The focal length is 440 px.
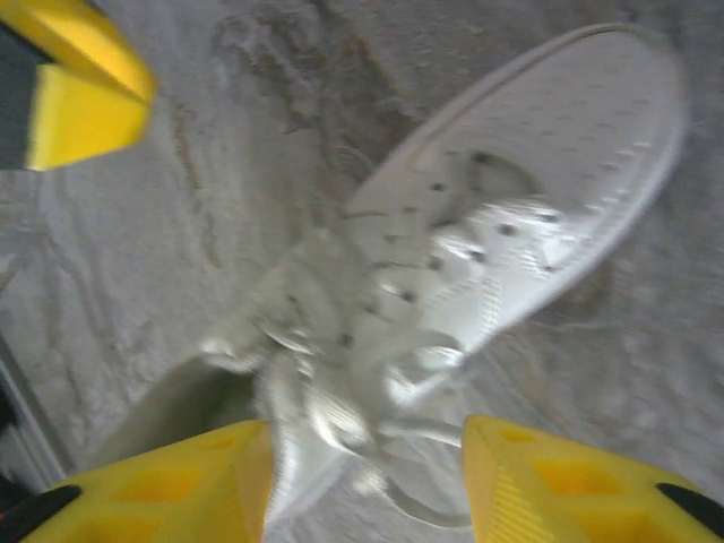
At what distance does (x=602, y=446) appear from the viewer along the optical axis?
0.616ft

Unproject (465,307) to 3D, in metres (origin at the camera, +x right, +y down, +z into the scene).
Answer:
(0.034, 0.012, 0.149)

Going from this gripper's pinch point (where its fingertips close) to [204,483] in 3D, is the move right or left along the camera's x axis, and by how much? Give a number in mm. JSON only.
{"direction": "left", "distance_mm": 25}

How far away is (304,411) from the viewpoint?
0.428 ft

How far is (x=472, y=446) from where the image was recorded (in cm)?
8.3

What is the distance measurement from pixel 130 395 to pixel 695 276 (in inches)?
12.25

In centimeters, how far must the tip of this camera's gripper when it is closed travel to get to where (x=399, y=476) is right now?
13.9

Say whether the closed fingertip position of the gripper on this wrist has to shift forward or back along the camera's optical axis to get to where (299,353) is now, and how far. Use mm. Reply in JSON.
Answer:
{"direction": "forward", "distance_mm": 32}

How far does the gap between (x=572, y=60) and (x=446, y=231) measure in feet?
0.273

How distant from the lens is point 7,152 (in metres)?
0.133

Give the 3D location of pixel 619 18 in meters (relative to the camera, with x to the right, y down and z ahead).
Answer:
(0.120, -0.119, 0.206)

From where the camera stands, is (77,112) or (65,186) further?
(65,186)

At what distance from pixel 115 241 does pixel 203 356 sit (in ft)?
0.633

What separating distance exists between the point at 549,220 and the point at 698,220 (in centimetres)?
9.4

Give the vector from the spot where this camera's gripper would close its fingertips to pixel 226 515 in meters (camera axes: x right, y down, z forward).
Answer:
(-0.021, 0.000, -0.030)

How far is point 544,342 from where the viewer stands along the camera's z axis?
0.657 feet

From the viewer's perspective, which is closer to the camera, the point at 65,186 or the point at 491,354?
the point at 491,354

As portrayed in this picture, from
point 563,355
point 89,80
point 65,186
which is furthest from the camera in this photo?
point 65,186

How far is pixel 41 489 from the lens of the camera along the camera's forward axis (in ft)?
0.963

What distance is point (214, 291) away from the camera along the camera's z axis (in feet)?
0.868

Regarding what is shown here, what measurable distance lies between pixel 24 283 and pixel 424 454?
0.312m

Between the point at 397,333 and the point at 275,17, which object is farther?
the point at 275,17

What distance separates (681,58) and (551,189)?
0.119 metres

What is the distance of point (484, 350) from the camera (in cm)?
20.9

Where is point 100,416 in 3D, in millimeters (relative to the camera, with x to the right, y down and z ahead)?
(-171, 94, 284)

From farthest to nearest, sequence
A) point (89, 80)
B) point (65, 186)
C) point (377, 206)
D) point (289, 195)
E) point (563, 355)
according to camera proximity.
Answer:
point (65, 186)
point (289, 195)
point (563, 355)
point (377, 206)
point (89, 80)

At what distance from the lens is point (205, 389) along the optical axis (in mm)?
153
